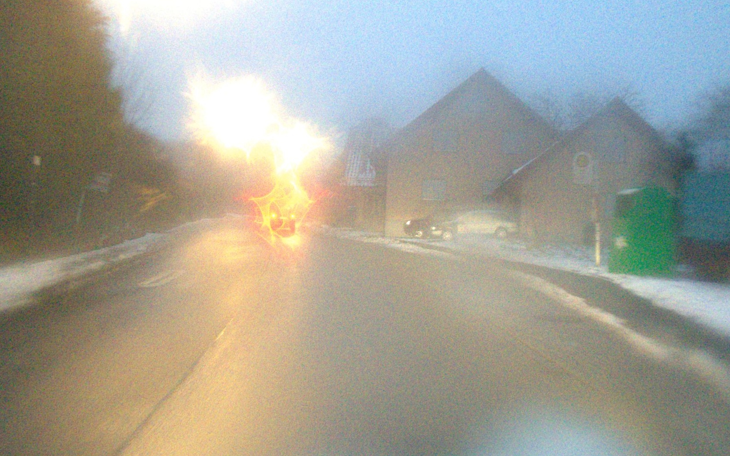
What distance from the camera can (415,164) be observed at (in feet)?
136

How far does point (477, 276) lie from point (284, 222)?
31269 mm

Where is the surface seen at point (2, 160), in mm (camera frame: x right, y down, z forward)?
(-8601, -1523, 17064)

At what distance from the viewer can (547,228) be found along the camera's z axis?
34.8 meters

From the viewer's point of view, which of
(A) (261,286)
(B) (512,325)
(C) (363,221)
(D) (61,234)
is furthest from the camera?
(C) (363,221)

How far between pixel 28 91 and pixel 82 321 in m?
9.42

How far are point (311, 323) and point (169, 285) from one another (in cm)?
549

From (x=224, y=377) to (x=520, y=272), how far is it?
13.2 metres

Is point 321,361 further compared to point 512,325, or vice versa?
point 512,325

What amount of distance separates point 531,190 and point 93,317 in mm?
27695

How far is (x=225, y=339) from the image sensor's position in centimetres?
859

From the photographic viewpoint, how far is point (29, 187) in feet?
62.0

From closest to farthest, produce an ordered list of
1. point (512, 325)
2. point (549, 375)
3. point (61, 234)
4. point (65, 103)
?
point (549, 375), point (512, 325), point (65, 103), point (61, 234)

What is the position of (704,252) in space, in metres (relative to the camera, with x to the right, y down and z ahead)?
(8.58, 0.60, 17.88)

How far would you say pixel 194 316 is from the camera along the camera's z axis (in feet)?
34.6

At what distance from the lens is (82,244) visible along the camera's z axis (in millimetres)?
21786

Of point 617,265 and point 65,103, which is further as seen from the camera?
point 65,103

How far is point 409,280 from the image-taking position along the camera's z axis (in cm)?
1675

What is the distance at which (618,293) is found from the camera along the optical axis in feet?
44.5

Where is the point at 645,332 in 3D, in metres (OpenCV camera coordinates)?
(3.58, 1.27, 9.08)

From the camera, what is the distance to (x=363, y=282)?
51.9ft

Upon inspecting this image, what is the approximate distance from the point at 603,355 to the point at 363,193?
42759 mm

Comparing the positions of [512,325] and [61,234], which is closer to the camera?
[512,325]
